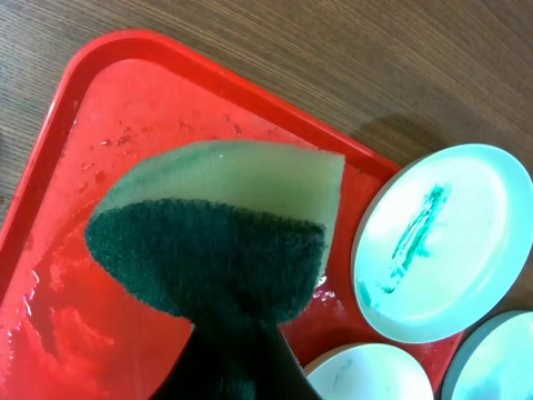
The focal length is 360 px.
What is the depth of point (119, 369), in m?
0.264
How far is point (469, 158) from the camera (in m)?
0.297
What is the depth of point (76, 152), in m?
0.229
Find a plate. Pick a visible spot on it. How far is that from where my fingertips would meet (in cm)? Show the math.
Where the fingertips would meet: at (236, 328), depth ≈ 9.5 cm
Plate: at (444, 237), depth ≈ 32.4 cm
Ahead = object depth - fingertip depth = 32.4 - 9.5 = 22.9 cm
Right of the fingertips ≈ 18.6 cm
Down from the fingertips ≈ -0.1 cm
Straight-line distance = √(ahead² + right² + down²) = √(22.9² + 18.6² + (-0.1)²) = 29.5 cm
